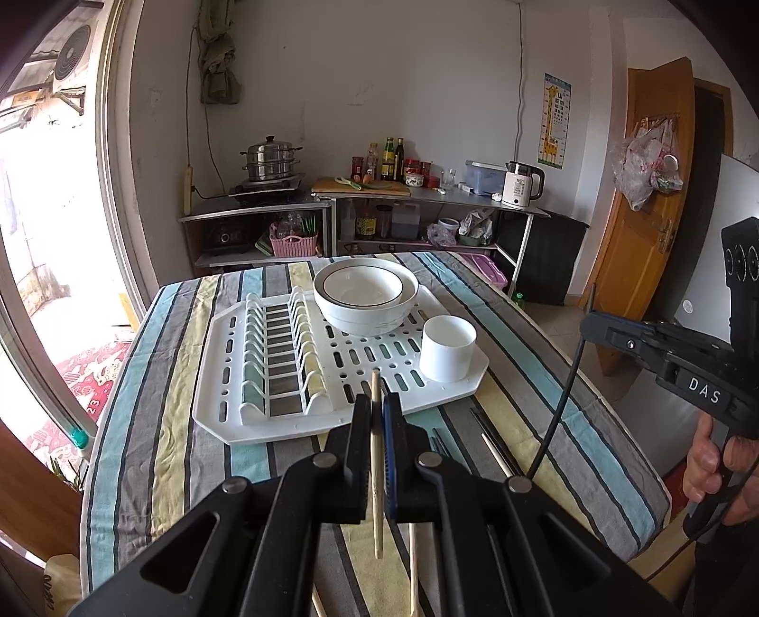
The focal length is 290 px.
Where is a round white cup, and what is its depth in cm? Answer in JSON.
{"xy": [447, 349], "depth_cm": 33.3}
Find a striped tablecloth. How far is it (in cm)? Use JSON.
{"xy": [166, 427], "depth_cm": 28.4}
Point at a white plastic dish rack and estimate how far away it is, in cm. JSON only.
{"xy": [266, 430], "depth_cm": 29.2}
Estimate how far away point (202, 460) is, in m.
0.260
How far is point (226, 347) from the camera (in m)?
0.402
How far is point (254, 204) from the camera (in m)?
1.144
